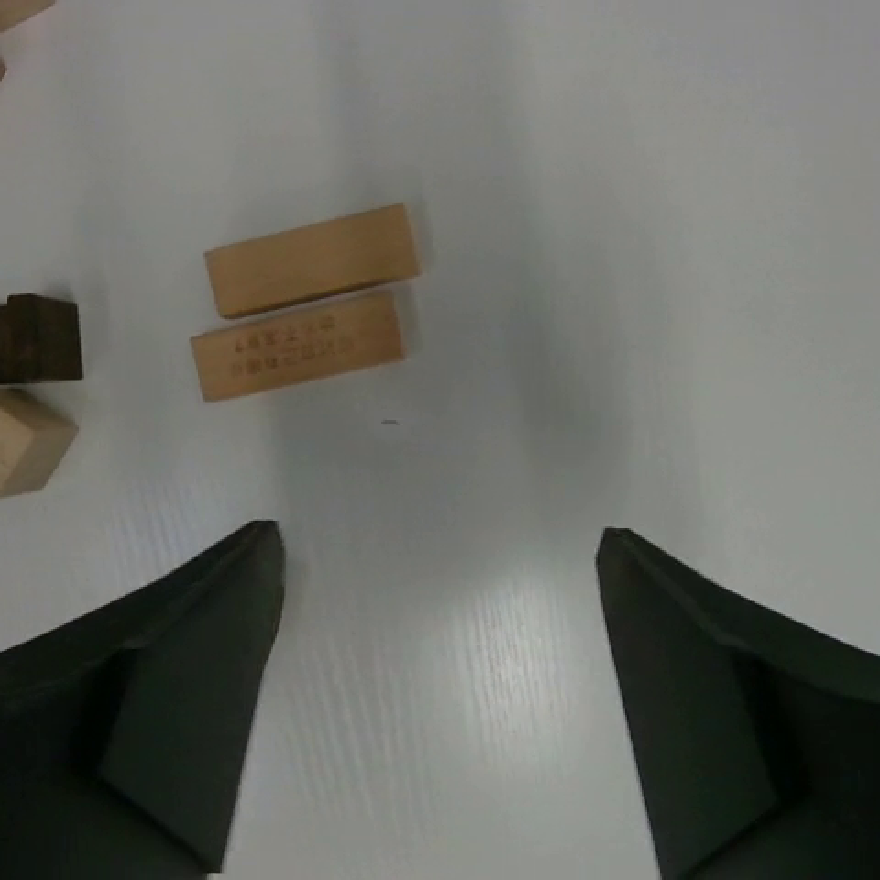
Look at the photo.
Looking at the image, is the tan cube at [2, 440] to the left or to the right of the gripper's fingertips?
left
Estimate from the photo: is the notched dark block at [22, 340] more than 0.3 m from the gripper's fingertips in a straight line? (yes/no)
no
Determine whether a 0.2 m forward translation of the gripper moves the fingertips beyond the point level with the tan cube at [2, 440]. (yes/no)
yes
